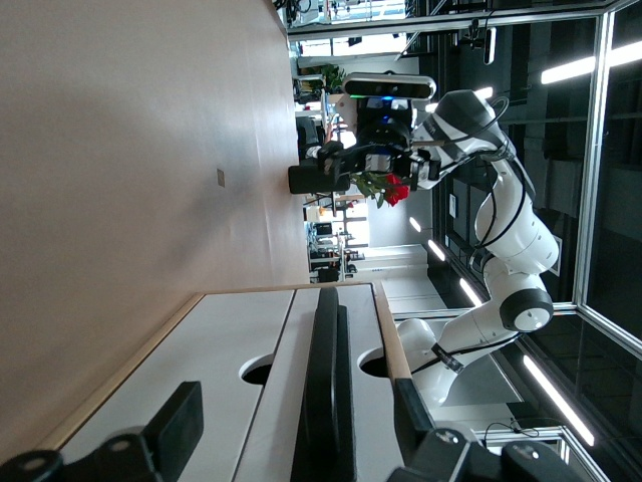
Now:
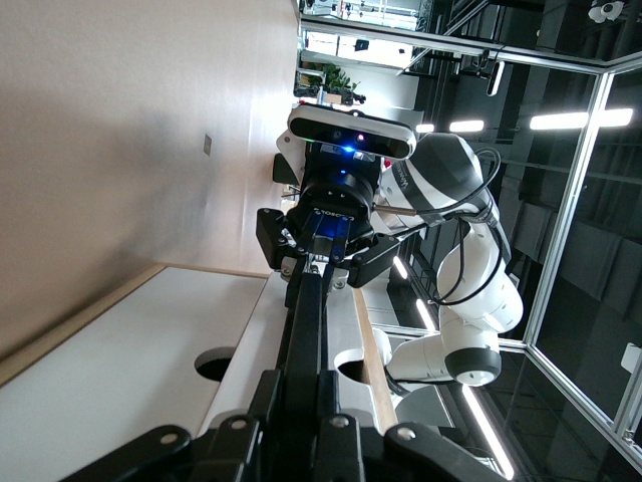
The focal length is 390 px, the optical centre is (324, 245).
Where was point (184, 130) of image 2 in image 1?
[196, 170]
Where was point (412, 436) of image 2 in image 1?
on the gripper
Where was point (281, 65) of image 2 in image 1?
[277, 83]
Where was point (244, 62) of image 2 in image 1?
[240, 93]
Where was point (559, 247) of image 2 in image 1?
[591, 200]
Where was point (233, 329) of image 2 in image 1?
[271, 340]
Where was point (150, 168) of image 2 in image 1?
[174, 211]
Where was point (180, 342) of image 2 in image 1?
[225, 358]
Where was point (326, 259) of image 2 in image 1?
moved
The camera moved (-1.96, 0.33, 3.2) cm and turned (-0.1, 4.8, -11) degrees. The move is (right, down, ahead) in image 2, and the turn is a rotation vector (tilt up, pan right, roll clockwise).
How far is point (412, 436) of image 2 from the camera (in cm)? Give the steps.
Match in image 1: it moves with the camera, so can't triangulate
Estimated depth ~ 10.7 cm
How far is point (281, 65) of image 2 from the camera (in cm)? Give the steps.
Match in image 1: (277, 83)
Lens distortion: small
Without the rotation = (277, 83) rotated by (0.1, -4.8, 11) degrees = (276, 71)
Shift in y = 71 - 65 = 6 px, too small to triangulate
Estimated depth ~ 114.9 cm
